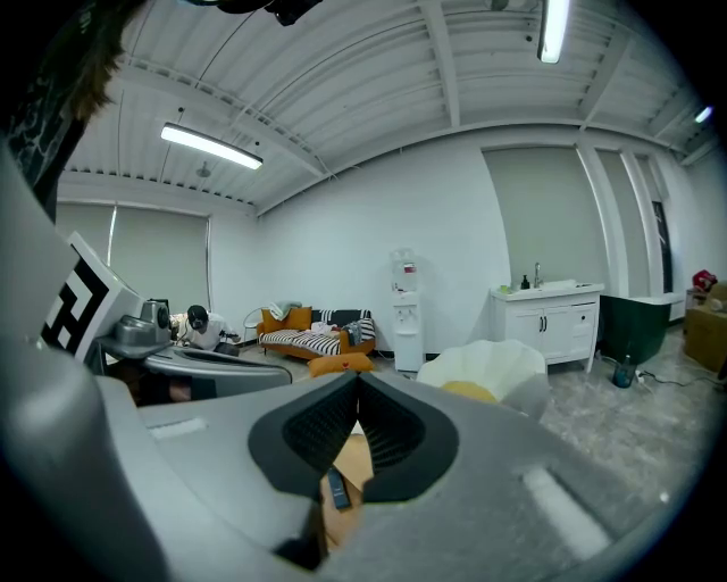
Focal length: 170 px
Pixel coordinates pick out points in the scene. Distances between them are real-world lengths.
| the spot at <465, 292> to the spot at <278, 285> straight line | 294 cm |
| depth reading for the spot at <256, 234> | 317 cm |
| camera-nearest of the spot at <465, 292> and the spot at <278, 285> | The spot at <465, 292> |
| the spot at <247, 262> depth from viewpoint | 300 cm |
